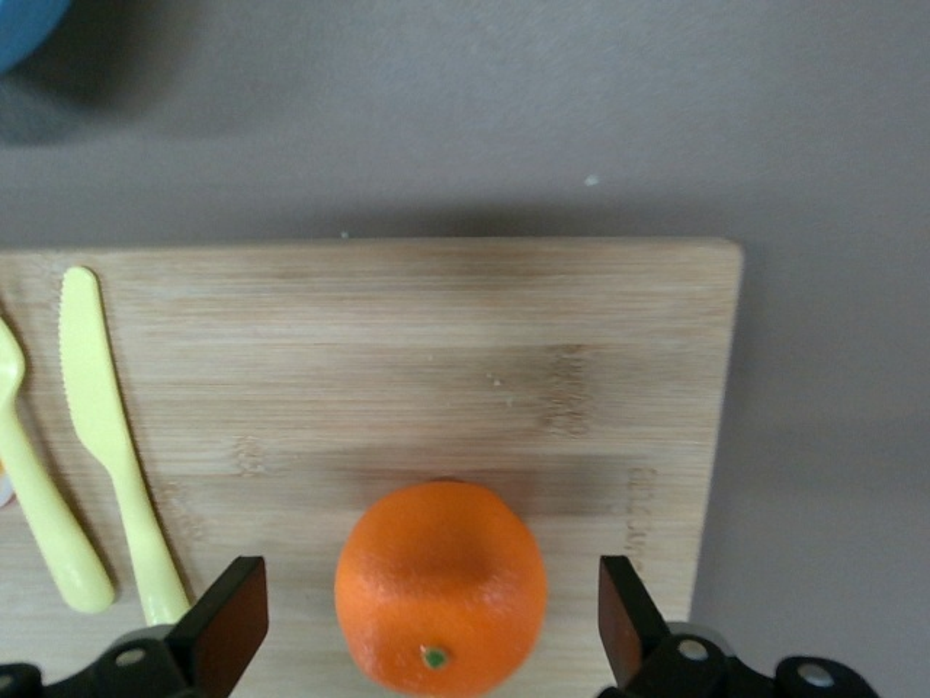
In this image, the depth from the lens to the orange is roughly 7 in.
